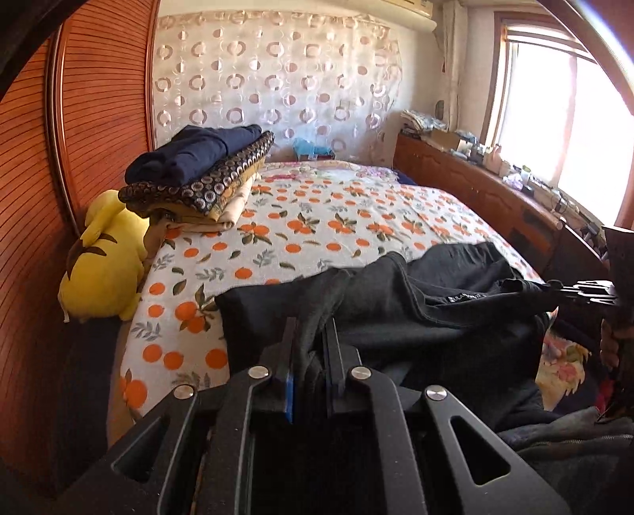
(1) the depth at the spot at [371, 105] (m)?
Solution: 1.792 metres.
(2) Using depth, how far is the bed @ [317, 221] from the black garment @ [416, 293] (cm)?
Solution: 23.8 centimetres.
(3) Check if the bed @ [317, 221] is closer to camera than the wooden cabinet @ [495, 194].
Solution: Yes.
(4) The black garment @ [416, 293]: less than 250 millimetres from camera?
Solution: Yes.
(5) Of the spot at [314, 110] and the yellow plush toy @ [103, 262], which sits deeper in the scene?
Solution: The spot at [314, 110].
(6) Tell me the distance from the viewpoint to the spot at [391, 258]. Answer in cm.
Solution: 19.7 centimetres.
